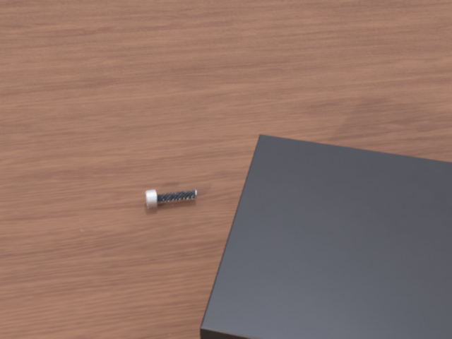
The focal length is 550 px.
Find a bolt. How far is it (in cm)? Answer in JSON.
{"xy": [167, 197], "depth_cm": 44.9}
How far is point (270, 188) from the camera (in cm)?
33.1
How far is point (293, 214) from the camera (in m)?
0.314
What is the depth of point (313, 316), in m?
0.261
